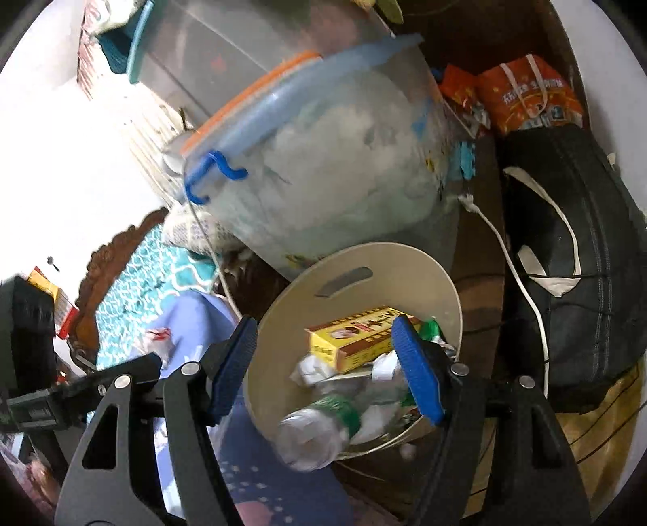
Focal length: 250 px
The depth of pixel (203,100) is 12.4 inches.
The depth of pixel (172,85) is 11.6 inches.
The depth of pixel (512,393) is 2.4 inches.
